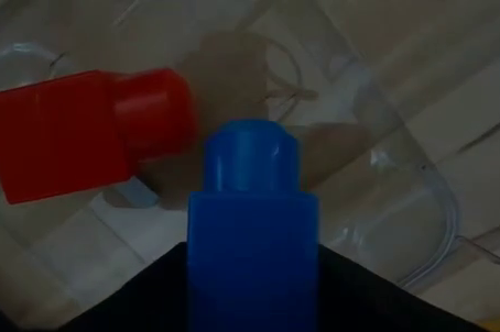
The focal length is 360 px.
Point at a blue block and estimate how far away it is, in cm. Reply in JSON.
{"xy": [249, 251], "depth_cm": 8.8}
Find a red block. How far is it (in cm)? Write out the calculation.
Pixel: (74, 129)
Endpoints: (74, 73), (101, 186)
Size in pixels = √((101 - 74)² + (186 - 73)²) = 116 px
Physical size ≈ 3.2 cm
Distance from the camera = focal length · physical size / size in pixels = 360 · 3.2 / 116 = 9.9 cm
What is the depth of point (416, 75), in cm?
12.6
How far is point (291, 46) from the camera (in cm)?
12.5
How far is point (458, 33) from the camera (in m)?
0.122
